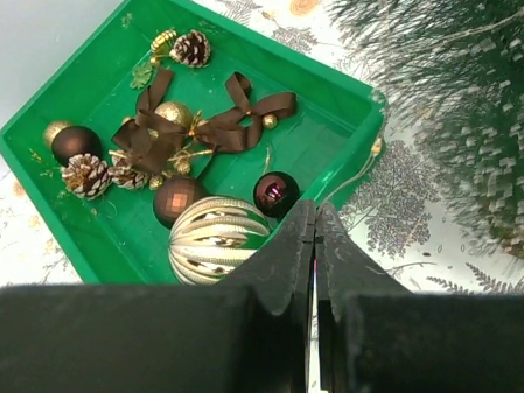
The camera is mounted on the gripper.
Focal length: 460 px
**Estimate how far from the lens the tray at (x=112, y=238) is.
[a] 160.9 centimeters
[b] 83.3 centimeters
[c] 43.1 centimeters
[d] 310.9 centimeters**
c

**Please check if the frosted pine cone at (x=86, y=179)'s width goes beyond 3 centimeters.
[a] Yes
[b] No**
a

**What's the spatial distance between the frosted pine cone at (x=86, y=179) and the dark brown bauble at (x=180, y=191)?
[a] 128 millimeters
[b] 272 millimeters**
a

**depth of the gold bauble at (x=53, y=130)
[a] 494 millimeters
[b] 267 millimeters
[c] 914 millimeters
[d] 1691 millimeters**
a

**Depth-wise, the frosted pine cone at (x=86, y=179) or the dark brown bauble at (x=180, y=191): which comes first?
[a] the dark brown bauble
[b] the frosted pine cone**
a

